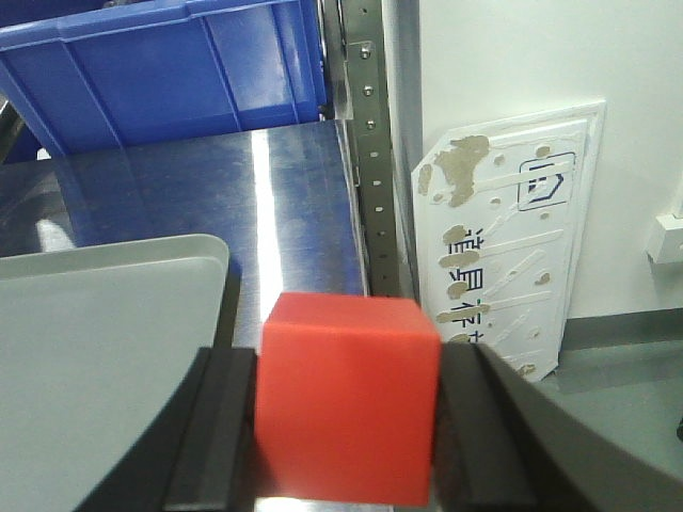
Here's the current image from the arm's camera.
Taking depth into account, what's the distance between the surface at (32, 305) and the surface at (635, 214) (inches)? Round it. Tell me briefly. That's roughly 39in.
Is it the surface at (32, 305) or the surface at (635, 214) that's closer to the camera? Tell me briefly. Going with the surface at (32, 305).
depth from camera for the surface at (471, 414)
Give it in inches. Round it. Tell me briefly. It's about 4in away.
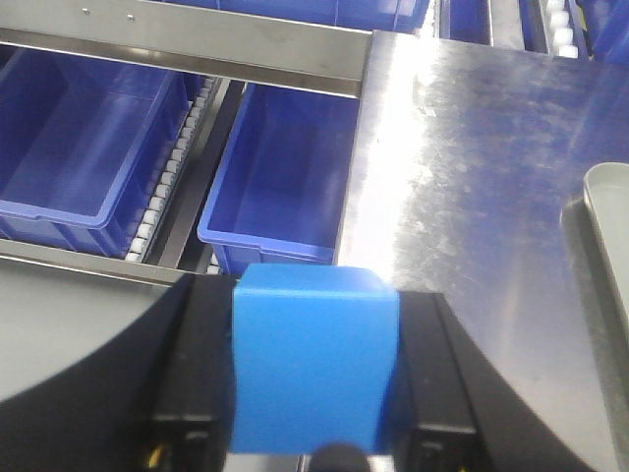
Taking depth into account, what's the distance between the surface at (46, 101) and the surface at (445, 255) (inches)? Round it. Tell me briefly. That's roughly 44in.
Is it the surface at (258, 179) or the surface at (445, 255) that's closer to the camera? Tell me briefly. Going with the surface at (445, 255).
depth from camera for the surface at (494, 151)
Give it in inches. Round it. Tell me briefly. It's about 16in away.
